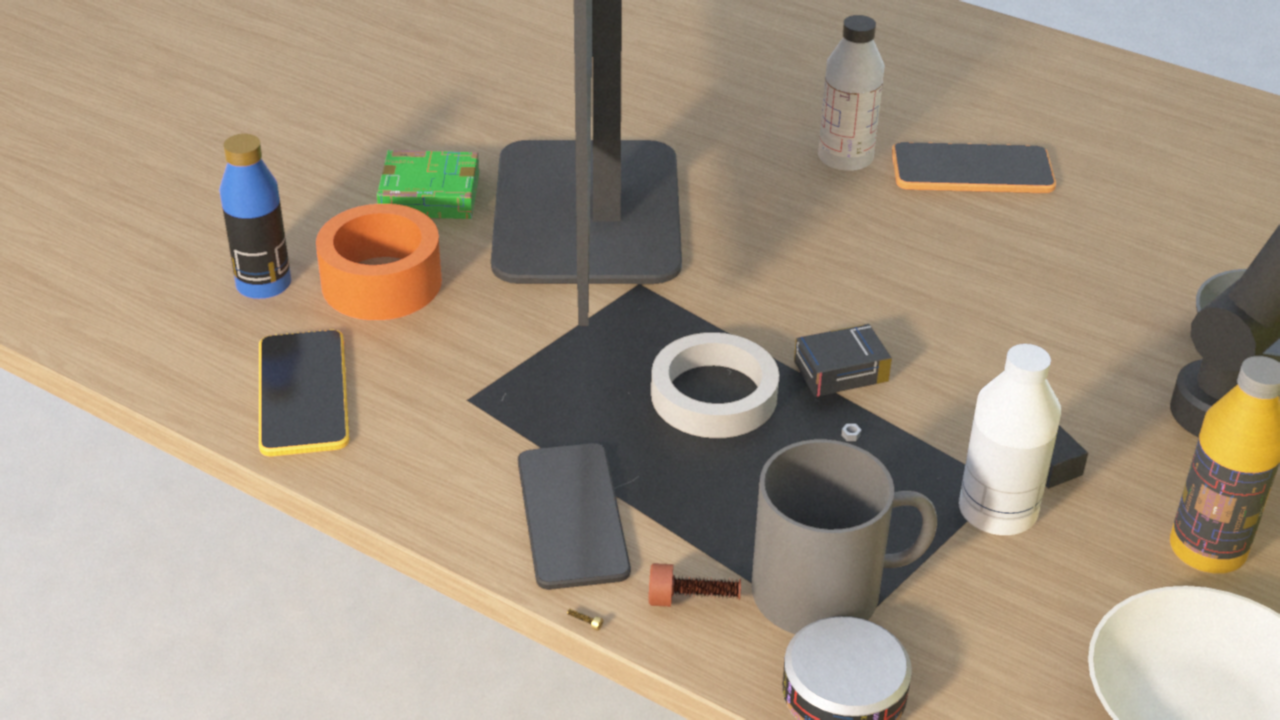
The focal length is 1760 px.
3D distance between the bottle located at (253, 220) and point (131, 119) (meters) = 0.35
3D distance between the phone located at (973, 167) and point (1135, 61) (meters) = 0.30
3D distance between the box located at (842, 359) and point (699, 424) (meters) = 0.13
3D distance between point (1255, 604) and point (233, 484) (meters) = 0.77
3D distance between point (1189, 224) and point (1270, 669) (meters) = 0.54
